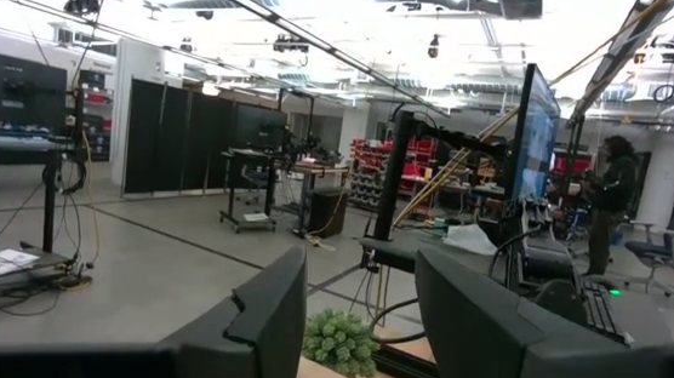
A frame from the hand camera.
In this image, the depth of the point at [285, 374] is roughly 0.076 metres.
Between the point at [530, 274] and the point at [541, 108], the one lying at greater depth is the point at [541, 108].
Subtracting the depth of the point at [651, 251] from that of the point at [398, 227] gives -2.165 metres.
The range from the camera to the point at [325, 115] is 5.719 metres.
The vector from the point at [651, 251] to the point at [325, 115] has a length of 4.033 metres.
